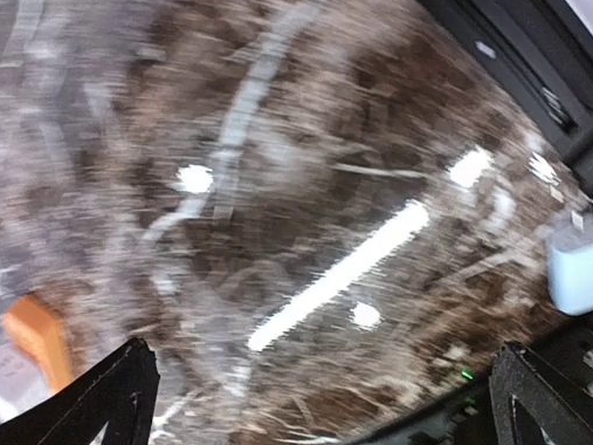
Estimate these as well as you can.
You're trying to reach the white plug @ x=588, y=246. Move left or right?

right

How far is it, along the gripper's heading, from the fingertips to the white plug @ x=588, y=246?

approximately 7.1cm

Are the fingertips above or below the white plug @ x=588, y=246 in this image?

below

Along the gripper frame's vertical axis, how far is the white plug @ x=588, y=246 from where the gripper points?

down by 2.0cm

